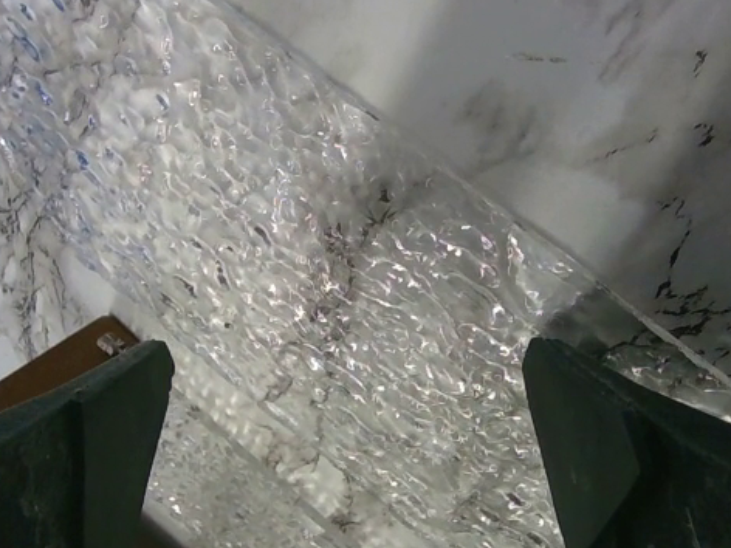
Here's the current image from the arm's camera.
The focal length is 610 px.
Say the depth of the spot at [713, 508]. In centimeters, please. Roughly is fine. About 7 centimeters.
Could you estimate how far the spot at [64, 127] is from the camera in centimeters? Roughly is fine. About 20 centimeters.
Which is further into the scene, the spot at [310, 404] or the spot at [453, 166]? The spot at [310, 404].
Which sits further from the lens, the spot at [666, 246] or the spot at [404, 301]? The spot at [404, 301].
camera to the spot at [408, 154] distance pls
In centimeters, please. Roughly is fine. About 15 centimeters.
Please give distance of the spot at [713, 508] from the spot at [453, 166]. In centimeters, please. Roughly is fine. About 9 centimeters.
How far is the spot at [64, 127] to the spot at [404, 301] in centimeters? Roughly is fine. About 13 centimeters.
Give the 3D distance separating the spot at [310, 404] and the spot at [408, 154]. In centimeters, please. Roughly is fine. About 10 centimeters.
